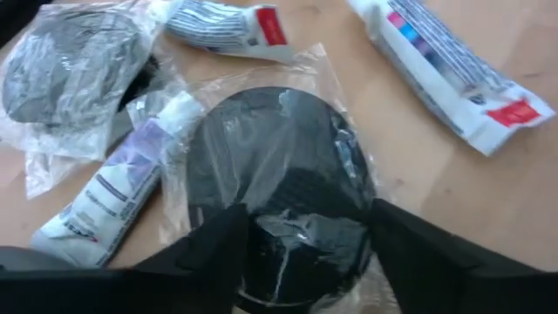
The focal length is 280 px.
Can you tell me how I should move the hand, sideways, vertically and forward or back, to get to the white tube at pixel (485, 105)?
Right: 7.0 cm, up: 3.8 cm and forward: 1.5 cm.

